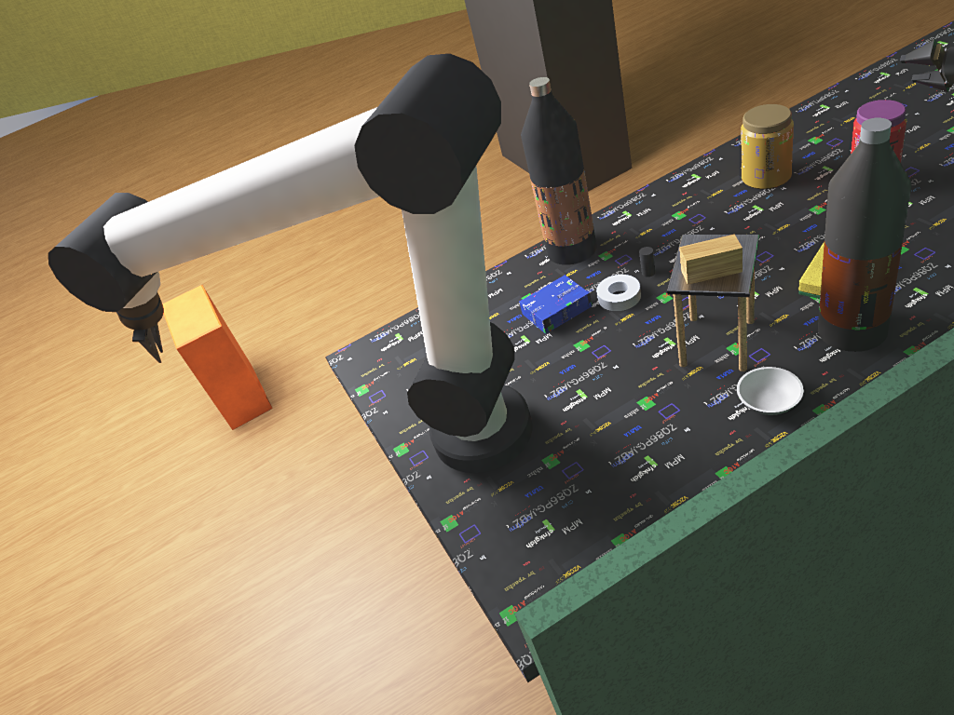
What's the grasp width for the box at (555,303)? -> I'd estimate 0.3 feet.
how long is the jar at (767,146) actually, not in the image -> Probably 0.5 feet.
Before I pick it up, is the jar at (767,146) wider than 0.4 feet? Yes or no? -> no
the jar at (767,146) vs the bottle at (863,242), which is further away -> That would be the jar.
